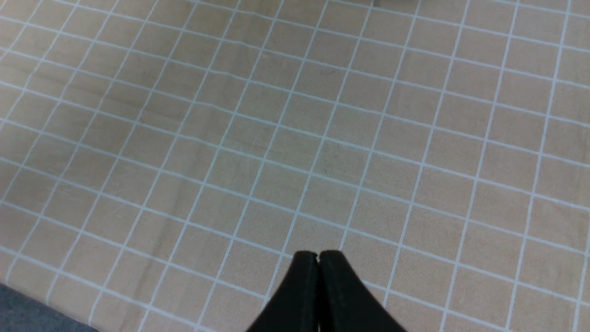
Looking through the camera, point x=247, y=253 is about 0.378 m away.
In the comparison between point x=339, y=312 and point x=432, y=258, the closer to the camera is point x=339, y=312.
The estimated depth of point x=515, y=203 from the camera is 0.367 m.
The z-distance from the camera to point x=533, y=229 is 0.358 m.
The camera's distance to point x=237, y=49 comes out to 0.450 m.
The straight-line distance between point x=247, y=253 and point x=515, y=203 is 0.240 m.
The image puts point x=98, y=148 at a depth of 0.429 m.
